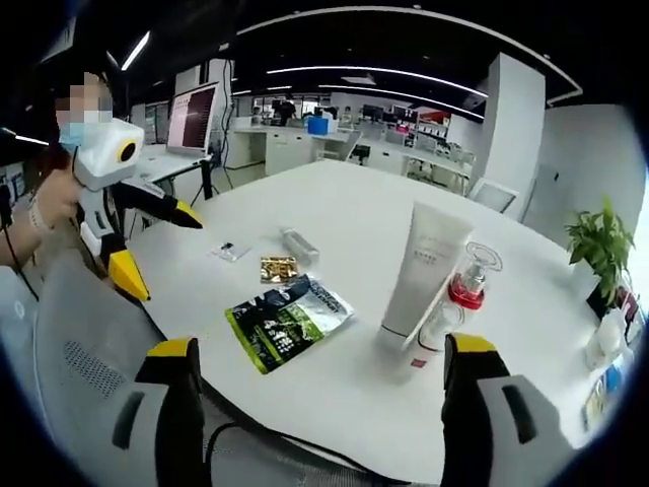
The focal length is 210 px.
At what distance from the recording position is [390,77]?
3846 millimetres

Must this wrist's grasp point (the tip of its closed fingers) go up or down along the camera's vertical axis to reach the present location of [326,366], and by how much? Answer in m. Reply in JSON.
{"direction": "down", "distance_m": 0.090}

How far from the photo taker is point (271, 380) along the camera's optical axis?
199 millimetres

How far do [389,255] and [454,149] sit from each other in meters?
4.741

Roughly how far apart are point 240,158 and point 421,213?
12.571 ft

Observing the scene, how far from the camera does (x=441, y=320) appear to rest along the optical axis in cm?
15.2

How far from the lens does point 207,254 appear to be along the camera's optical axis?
14.74 inches

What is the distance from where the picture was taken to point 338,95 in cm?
452.1

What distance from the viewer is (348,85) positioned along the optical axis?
4.234 metres

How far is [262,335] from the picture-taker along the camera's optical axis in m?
0.246

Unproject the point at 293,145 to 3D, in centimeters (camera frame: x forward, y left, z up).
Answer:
(263.1, 37.8, 130.6)

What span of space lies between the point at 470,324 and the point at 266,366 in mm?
318

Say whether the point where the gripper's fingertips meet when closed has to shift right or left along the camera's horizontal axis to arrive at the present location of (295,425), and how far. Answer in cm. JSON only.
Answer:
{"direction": "left", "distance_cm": 3.8}

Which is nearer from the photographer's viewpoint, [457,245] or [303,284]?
[457,245]

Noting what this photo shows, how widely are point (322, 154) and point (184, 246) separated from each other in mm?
2643

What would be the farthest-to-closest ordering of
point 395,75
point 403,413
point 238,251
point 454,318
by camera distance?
point 395,75 > point 238,251 > point 403,413 > point 454,318

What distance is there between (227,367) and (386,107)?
5.638 meters

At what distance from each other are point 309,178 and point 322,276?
1.902 ft

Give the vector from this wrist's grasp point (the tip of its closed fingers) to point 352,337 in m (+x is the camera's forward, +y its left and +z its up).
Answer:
(0.132, -0.029, -0.068)

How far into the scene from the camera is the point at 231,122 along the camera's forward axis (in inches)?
119.05

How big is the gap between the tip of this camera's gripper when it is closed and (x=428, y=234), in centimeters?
11.2

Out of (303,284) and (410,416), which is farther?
(303,284)

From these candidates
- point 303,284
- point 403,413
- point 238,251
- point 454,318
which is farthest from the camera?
point 238,251

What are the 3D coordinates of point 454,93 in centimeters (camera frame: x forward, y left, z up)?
(345.0, -320.4, 360.8)

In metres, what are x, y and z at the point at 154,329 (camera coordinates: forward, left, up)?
(0.221, 0.242, -0.124)

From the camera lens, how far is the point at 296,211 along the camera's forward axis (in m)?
0.560

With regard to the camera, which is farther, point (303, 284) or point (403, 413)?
point (303, 284)
